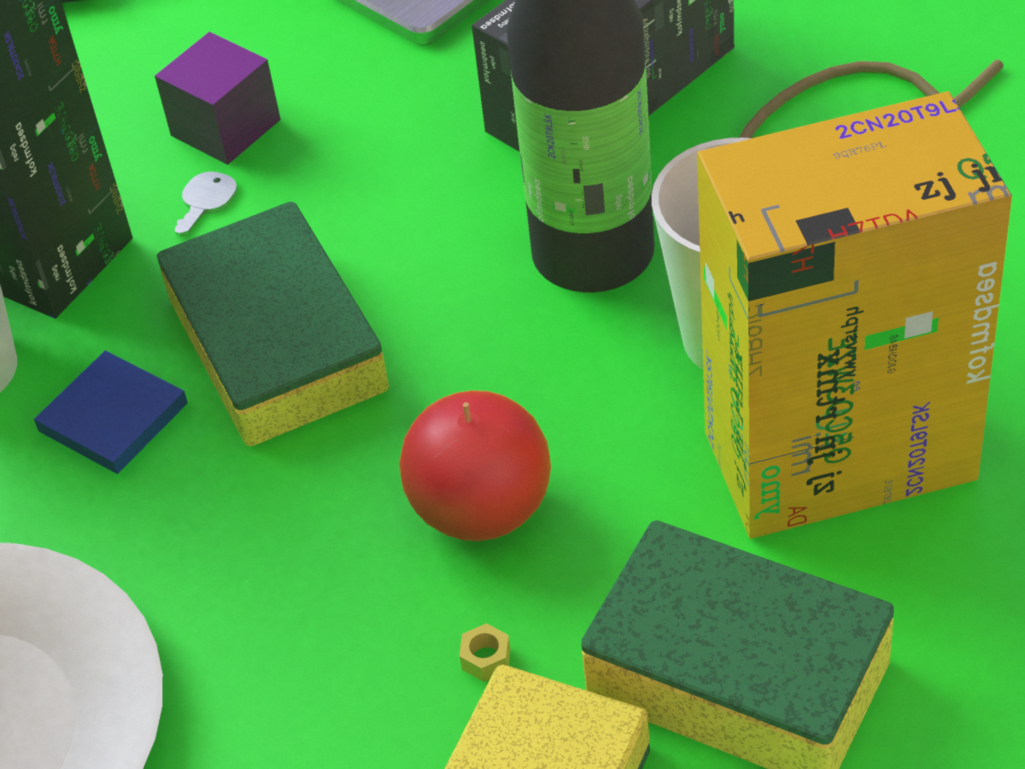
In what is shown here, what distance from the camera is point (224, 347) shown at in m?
0.992

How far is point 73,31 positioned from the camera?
3.950 ft

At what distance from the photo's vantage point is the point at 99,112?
1.157 m

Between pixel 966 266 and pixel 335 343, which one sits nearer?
pixel 966 266

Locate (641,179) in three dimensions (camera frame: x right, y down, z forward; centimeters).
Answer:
(6.0, -9.4, 100.4)

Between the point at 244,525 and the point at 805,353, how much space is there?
0.268 metres

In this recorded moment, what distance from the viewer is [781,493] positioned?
0.917 metres

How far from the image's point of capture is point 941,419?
907 mm

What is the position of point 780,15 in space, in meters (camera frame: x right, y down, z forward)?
(0.143, -0.196, 1.162)

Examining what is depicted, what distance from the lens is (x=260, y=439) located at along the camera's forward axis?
0.991m

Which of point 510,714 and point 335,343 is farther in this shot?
point 335,343

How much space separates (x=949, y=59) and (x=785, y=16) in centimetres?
9.2

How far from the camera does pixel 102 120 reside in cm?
115.3

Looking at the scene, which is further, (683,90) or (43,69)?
(683,90)

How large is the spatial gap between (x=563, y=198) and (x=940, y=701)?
28.5 centimetres

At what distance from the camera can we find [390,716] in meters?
0.892

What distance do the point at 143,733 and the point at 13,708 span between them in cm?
6.5
